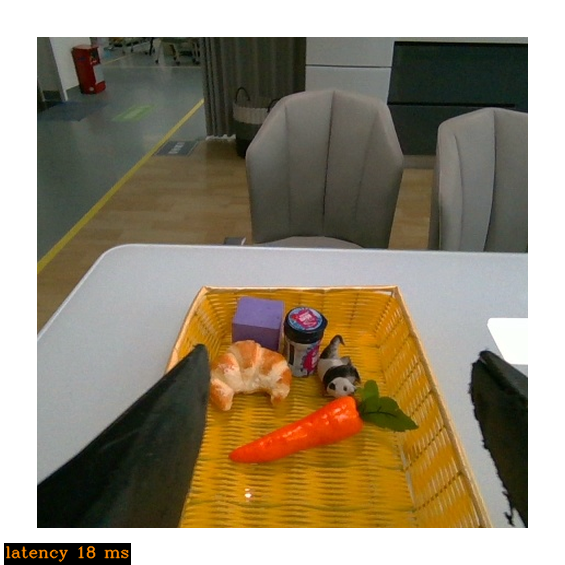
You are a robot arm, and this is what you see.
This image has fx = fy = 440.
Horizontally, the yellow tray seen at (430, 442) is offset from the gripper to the right.
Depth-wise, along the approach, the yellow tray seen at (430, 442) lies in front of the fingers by 0.206 metres.
